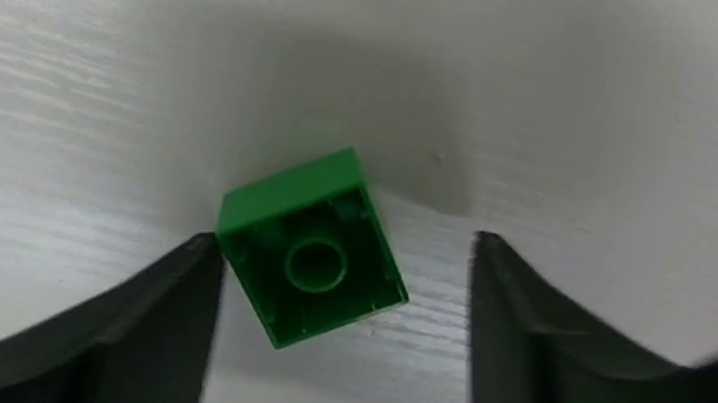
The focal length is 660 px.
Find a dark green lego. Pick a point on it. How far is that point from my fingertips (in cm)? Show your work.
Where the fingertips would meet: pixel (321, 252), depth ≈ 14.9 cm
Dark green lego: pixel (302, 238), depth ≈ 13.5 cm
Forward = object depth - fingertip depth = 13.5 - 14.9 = -1.4 cm
Right of the fingertips ≈ -0.3 cm
Down from the fingertips ≈ -0.4 cm
Total distance = √(forward² + right² + down²) = √((-1.4)² + (-0.3)² + (-0.4)²) = 1.5 cm
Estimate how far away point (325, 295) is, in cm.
14.5
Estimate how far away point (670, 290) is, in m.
0.174
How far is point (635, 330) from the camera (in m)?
0.179
